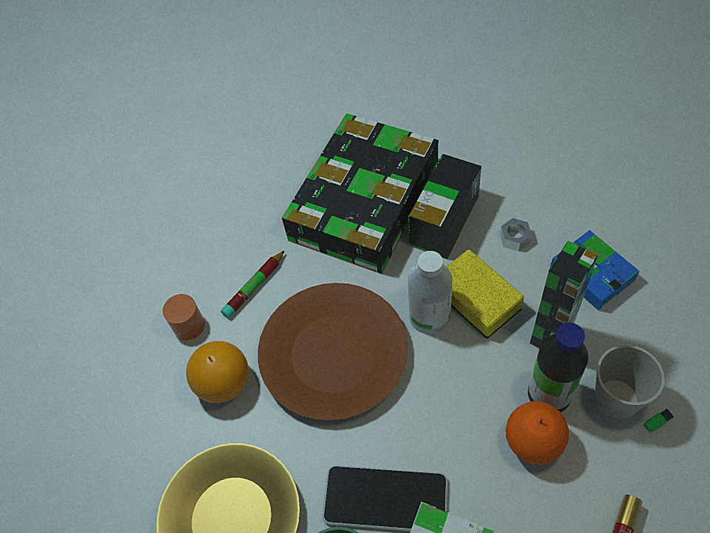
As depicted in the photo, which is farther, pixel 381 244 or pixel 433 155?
pixel 433 155

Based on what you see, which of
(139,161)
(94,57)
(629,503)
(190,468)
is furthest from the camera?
(94,57)

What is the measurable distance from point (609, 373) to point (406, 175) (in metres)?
0.386

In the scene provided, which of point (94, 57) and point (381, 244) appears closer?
point (381, 244)

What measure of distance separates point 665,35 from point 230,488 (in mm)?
1011

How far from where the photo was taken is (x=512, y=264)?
3.446 feet

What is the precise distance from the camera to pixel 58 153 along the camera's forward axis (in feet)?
4.050

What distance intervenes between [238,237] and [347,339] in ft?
0.797

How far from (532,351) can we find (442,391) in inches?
5.17

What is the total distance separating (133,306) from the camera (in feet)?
3.493

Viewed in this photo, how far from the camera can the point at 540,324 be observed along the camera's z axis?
0.930m

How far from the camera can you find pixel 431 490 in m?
0.886

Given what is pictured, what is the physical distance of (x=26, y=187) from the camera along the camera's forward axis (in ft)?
3.939

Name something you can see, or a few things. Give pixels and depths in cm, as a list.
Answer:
- plug (658, 420): 90.6 cm
- sponge (482, 295): 98.7 cm

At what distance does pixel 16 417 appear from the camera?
0.989 m

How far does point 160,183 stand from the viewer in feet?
3.879

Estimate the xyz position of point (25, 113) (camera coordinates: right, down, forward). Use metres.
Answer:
(-0.569, -0.264, 1.290)

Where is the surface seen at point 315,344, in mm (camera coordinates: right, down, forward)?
(-53, 105, 1005)
